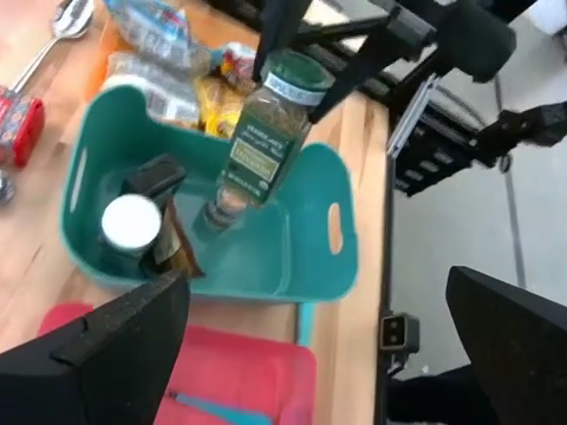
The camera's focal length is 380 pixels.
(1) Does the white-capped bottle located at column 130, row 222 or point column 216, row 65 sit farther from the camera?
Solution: Point column 216, row 65 is the farther one.
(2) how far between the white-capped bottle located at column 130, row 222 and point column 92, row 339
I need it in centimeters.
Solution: About 26.2 centimeters, straight-line.
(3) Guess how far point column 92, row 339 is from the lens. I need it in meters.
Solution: Somewhere near 0.065 meters.
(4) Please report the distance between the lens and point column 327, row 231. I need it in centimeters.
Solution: Roughly 46.3 centimeters from the viewpoint.
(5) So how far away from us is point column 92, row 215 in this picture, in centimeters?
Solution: That's 39.4 centimeters.
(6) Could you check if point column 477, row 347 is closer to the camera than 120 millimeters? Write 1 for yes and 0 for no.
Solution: 1
